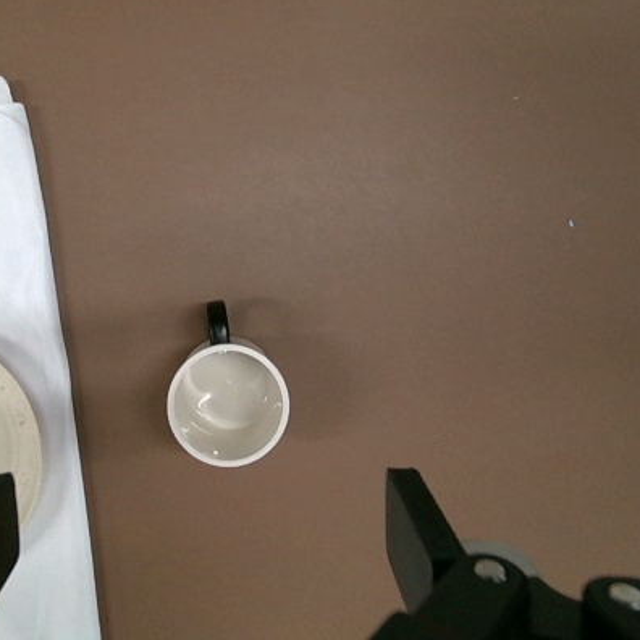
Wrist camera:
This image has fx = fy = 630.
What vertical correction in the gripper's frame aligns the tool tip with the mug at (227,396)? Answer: down: 11.4 cm
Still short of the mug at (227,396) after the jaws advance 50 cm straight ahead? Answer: no
